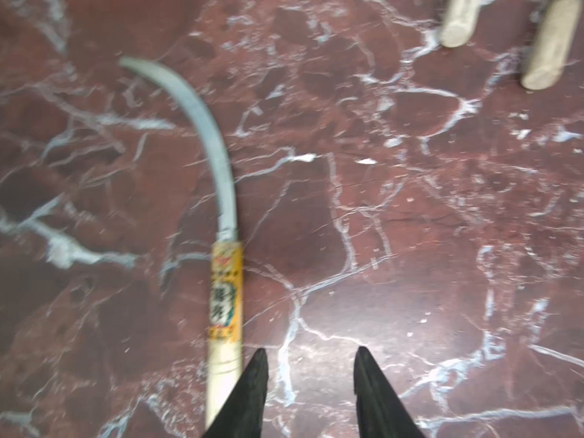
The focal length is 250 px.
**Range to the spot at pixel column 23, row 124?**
21.2 cm.

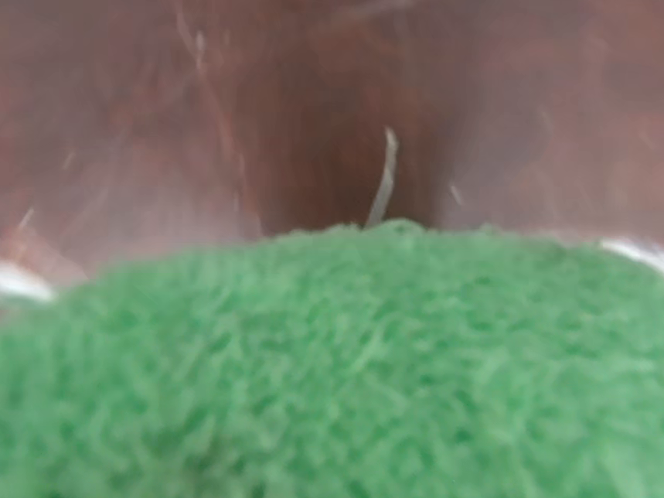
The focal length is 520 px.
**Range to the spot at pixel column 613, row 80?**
10.5 cm.

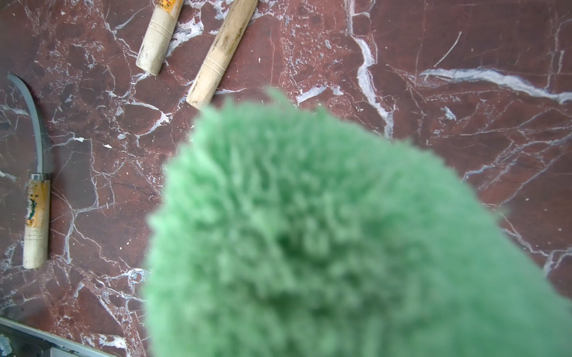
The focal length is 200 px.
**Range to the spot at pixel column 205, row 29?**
24.1 cm.

